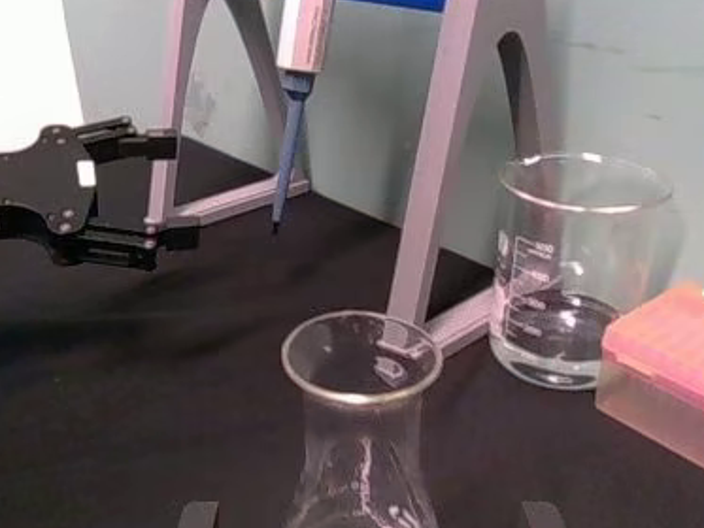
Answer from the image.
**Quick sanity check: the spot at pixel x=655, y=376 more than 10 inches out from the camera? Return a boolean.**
True

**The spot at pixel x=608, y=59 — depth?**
The depth is 18.0 inches.

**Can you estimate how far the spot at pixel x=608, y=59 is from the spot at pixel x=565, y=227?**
Approximately 5.2 inches.

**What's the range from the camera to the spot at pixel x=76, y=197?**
Around 15.2 inches.

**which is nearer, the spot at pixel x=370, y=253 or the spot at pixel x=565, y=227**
The spot at pixel x=565, y=227.

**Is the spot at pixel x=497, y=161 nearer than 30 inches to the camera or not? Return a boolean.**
True

